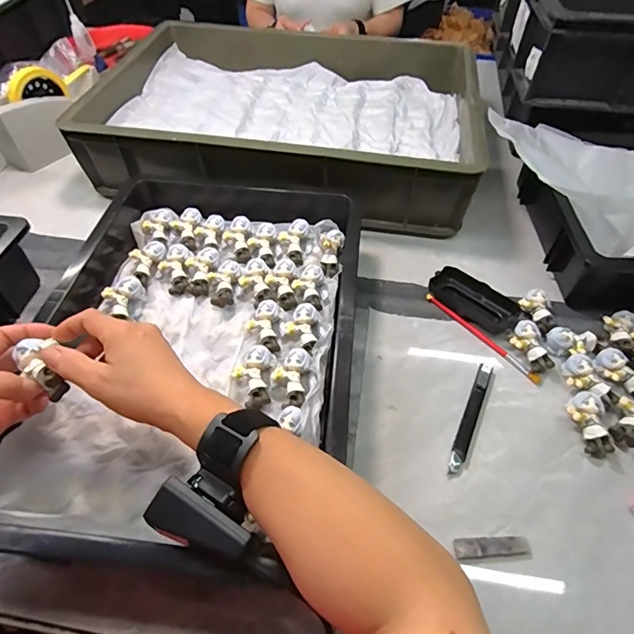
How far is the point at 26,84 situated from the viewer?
0.660 meters

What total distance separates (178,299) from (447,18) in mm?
2017

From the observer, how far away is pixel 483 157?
0.533 m

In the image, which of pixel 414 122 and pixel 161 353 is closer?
pixel 161 353

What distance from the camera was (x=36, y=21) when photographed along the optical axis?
864 mm

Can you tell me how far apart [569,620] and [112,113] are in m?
0.801

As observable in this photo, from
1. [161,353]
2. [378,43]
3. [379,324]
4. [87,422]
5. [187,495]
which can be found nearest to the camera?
[187,495]

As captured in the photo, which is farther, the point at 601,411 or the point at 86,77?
the point at 86,77

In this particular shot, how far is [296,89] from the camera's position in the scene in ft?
2.432

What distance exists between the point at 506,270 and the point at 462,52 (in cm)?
39.9

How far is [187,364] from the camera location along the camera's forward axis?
0.431 m

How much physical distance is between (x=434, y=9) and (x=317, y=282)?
1711 mm

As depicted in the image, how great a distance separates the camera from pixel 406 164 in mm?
519

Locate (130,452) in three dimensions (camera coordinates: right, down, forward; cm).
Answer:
(-16.6, 12.1, 38.2)

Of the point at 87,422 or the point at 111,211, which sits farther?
the point at 111,211

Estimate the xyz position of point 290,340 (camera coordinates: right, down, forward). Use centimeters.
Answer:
(-2.7, 2.4, 45.3)

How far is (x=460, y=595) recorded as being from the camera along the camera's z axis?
22.7cm

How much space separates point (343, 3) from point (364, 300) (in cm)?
86.8

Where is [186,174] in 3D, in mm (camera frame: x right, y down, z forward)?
(-169, -185, 557)

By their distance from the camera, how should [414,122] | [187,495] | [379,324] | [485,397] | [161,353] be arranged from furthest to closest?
[414,122], [379,324], [485,397], [161,353], [187,495]

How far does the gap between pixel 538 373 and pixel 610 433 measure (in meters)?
0.084

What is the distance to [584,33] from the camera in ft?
1.679

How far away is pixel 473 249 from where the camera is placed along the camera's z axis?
1.930 feet
